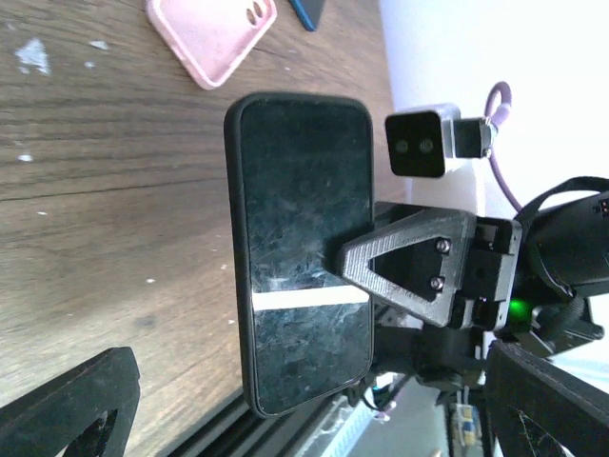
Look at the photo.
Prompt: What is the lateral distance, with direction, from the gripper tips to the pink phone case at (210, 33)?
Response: Left by 8.4 cm.

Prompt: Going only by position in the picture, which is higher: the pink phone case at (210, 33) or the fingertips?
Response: The pink phone case at (210, 33).

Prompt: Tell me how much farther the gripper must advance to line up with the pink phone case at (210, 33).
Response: 28.6 cm.

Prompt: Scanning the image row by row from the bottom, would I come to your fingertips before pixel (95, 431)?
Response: No.

